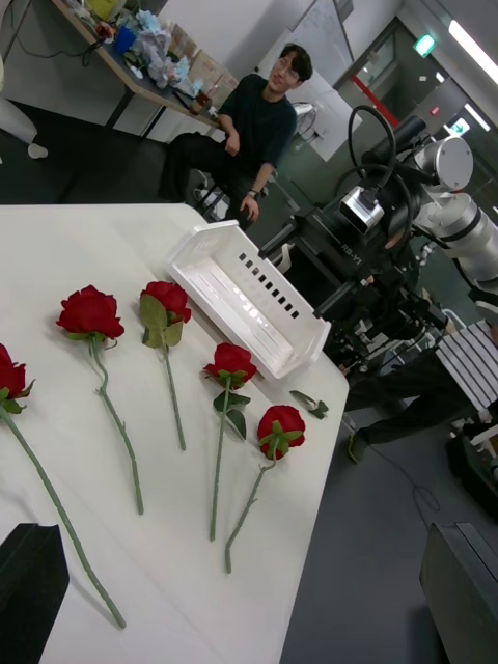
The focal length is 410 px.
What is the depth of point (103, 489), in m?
0.461
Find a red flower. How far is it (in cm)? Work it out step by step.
Location: (88, 309)
Endpoints: (89, 333), (95, 289)
Span in the image = sqrt((95 - 89)**2 + (333 - 289)**2) = 44 px
Actual span ~ 6.2 cm
Distance from the camera = focal length * actual span / span in the image = 410 * 6.2 / 44 = 57.8 cm
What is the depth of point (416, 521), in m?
2.657
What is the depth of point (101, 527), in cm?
43.1
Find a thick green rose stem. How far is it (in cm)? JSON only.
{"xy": [98, 586], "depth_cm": 39.1}
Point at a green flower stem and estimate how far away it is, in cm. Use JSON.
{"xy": [228, 381], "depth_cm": 71.1}
